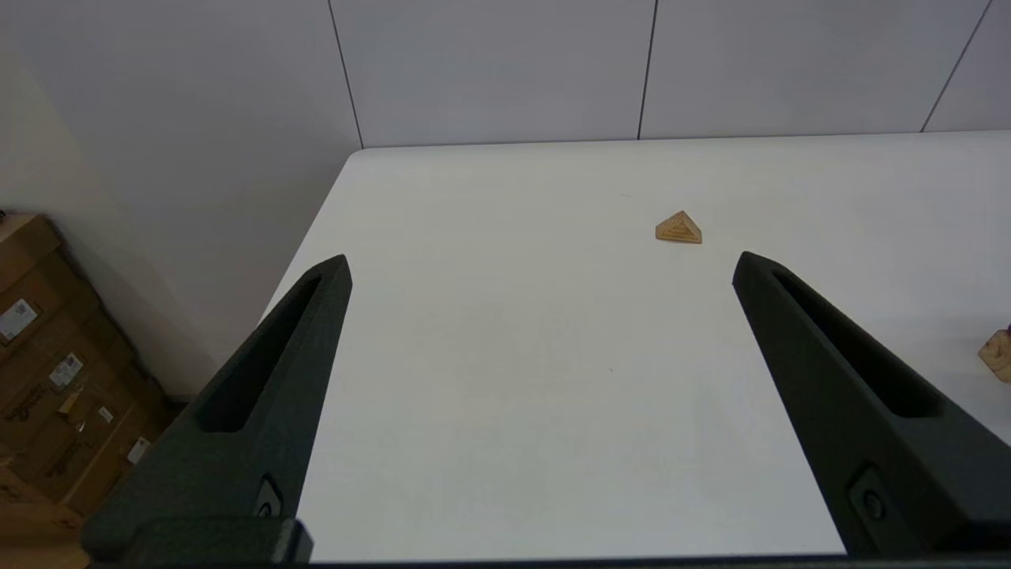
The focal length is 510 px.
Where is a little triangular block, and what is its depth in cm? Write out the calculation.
Location: (678, 229)
Edge pixels: (658, 224), (699, 228)
Apparent size = sqrt((699 - 658)^2 + (228 - 224)^2) = 41 px
Physical size ≈ 4.2 cm
Distance = focal length * physical size / apparent size = 510 * 4.2 / 41 = 52.2 cm
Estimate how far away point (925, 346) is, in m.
0.425
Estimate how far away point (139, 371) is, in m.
1.126
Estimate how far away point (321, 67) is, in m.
0.655
